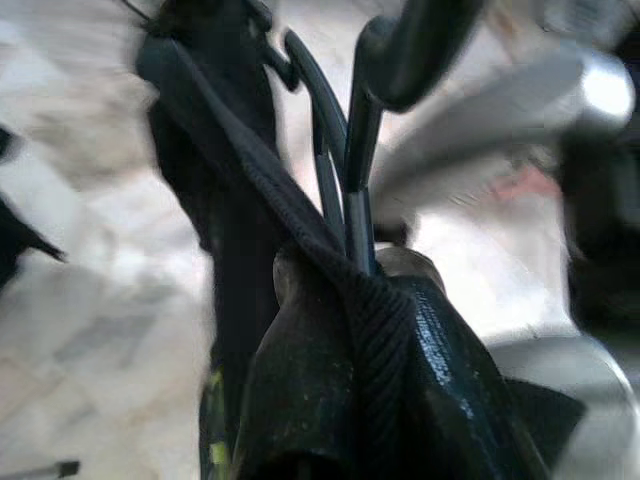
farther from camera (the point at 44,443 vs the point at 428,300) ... The point at 44,443
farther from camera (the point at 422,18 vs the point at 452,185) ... The point at 452,185
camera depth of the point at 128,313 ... 86.2 cm
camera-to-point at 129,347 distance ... 84.4 cm
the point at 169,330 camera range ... 85.9 cm
